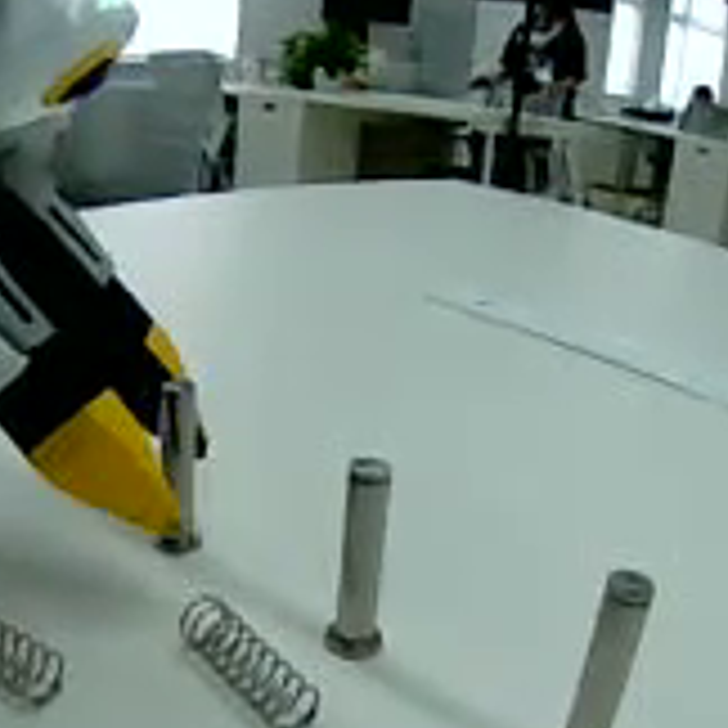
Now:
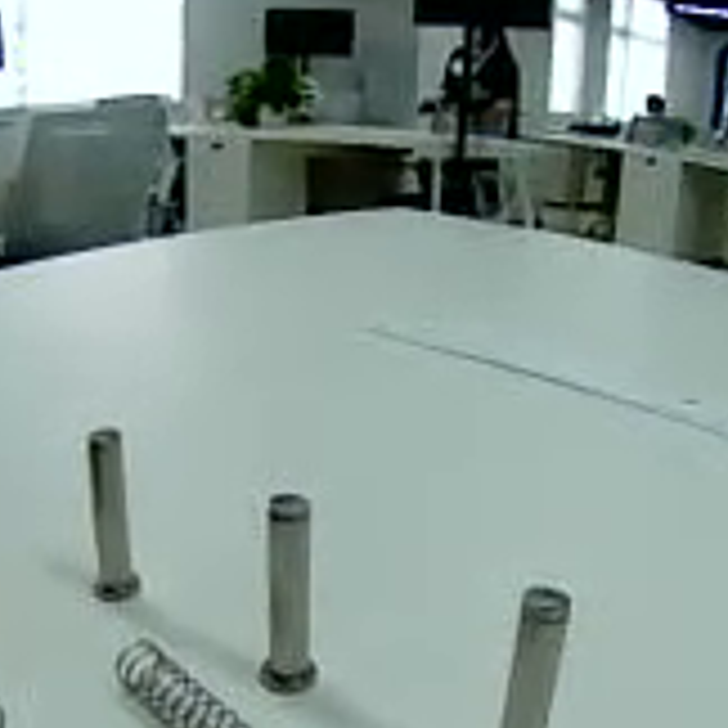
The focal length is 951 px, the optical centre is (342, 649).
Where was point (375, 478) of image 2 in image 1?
[444, 447]
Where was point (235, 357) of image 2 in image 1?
[295, 316]
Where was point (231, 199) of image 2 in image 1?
[281, 161]
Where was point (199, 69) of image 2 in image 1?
[255, 29]
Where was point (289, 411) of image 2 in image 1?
[358, 375]
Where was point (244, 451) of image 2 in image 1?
[306, 411]
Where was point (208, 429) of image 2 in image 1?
[269, 386]
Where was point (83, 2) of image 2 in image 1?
out of view
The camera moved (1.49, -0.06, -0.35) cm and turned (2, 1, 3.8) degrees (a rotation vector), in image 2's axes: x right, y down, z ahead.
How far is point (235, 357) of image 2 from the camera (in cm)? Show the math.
In image 1: (295, 316)
Lens distortion: too large to triangulate
Estimated depth ≈ 58.1 cm
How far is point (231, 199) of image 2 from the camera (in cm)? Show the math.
In image 1: (281, 161)
Lens distortion: too large to triangulate
Estimated depth ≈ 362.0 cm
